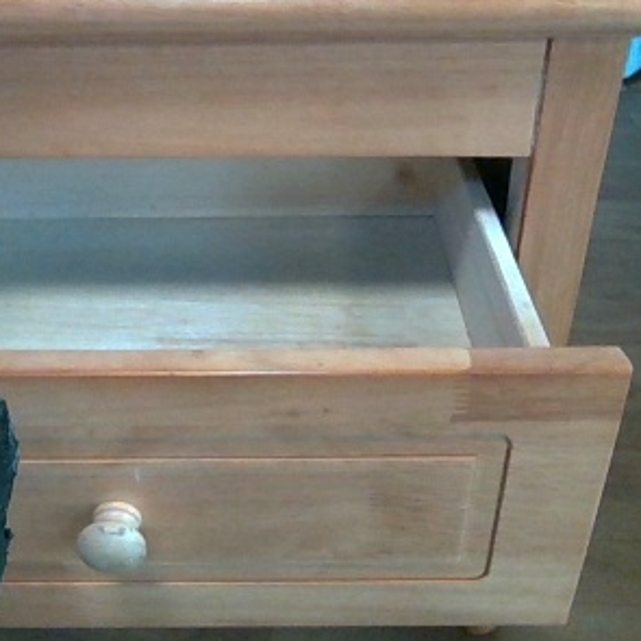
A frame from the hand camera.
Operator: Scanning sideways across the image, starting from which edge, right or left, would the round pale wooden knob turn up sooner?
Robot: left
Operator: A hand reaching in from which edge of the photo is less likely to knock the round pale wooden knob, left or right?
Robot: right
